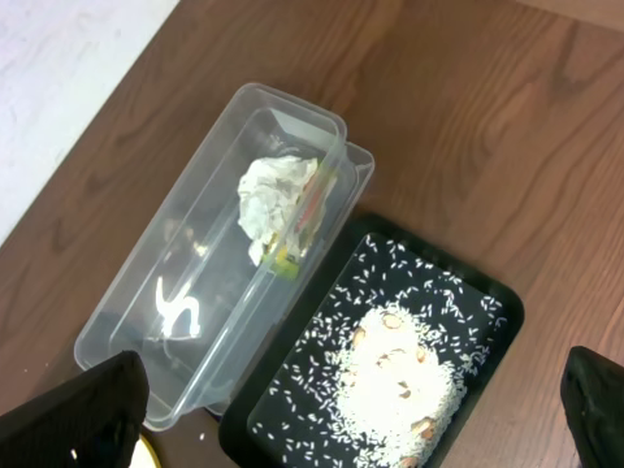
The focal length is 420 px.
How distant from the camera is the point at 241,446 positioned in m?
0.43

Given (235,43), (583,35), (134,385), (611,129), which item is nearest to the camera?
(134,385)

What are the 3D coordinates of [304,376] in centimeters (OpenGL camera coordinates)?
(-0.6, -14.5, -43.4)

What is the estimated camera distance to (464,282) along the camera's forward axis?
1.330 feet

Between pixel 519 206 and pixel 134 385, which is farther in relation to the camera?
pixel 519 206

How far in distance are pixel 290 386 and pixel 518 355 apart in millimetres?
224

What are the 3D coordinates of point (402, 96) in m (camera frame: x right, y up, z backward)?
(0.107, 0.162, -0.488)

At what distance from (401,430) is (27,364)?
1.556 feet

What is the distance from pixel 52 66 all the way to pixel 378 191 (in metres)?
0.46

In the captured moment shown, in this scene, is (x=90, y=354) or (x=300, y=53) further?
(x=300, y=53)

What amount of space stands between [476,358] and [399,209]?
168mm

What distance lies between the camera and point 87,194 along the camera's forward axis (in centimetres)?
61.2

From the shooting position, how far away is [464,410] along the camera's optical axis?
0.37 m

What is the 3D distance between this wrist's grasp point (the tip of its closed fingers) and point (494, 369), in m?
0.33

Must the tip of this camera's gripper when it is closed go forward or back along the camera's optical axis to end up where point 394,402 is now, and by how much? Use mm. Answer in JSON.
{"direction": "forward", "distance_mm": 302}

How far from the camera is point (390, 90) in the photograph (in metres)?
0.50

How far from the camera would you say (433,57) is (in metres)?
0.49

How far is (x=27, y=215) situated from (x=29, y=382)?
0.24m

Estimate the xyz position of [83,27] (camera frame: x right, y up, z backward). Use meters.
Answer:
(-0.303, 0.275, -0.583)

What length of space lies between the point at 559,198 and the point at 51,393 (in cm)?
43.8

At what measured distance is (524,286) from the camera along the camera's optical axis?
1.271 feet

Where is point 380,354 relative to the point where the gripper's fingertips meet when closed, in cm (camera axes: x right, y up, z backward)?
(6.1, -8.4, -31.9)

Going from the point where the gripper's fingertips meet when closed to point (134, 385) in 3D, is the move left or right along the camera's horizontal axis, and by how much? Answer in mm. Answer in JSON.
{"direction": "left", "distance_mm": 47}

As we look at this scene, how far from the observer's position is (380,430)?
1.295 feet

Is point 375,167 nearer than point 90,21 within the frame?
Yes

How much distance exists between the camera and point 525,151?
42.2 centimetres

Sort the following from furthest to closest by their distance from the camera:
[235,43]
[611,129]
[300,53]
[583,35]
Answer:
[235,43] > [300,53] > [583,35] > [611,129]
